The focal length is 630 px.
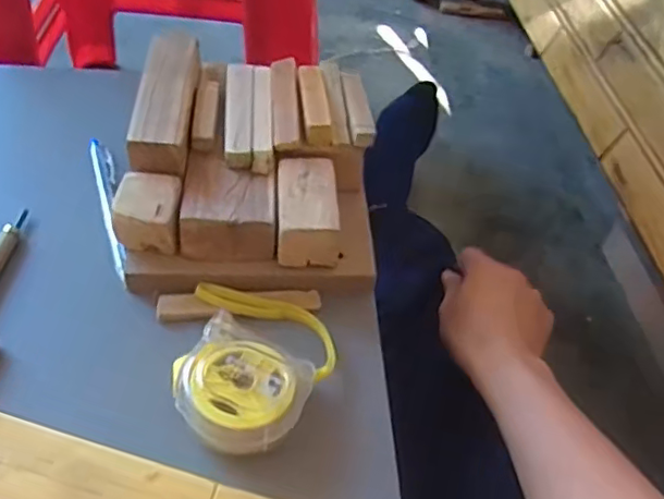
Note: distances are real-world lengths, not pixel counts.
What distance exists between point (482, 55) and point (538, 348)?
83.5 centimetres

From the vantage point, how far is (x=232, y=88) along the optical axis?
0.453 m

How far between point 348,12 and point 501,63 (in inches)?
12.37

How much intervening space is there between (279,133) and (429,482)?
0.843ft

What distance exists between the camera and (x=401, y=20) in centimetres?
123.0

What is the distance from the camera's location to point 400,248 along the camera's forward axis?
2.145 ft

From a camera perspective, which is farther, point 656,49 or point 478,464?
point 656,49

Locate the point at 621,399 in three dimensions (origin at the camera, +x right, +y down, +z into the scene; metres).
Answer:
(0.307, 0.159, 0.673)

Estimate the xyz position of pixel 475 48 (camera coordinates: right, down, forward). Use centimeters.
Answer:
(26.7, -37.5, 118.2)

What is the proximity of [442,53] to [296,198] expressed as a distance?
848 mm

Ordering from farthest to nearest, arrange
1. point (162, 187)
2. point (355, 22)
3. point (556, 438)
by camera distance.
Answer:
1. point (355, 22)
2. point (162, 187)
3. point (556, 438)

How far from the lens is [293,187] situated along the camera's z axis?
0.401 m

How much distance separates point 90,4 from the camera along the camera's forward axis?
892 millimetres

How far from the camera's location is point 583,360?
2.358ft

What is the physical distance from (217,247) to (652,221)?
1.320 ft

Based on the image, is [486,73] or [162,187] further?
[486,73]

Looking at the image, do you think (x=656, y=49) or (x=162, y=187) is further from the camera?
(x=656, y=49)

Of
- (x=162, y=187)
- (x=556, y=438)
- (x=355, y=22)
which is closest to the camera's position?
(x=556, y=438)

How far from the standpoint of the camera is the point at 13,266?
0.408 meters

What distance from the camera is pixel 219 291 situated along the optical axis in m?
0.401

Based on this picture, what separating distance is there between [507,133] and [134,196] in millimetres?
721

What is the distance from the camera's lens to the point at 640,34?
0.641 m

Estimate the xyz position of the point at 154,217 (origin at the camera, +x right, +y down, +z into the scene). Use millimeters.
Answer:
(-106, -19, 377)
